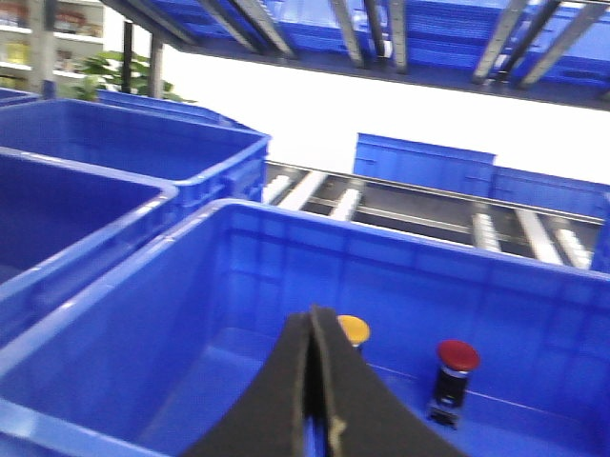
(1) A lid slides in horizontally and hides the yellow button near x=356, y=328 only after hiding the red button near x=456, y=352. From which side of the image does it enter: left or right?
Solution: Right.
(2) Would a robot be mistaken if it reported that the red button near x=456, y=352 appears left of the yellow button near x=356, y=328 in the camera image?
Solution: Yes.
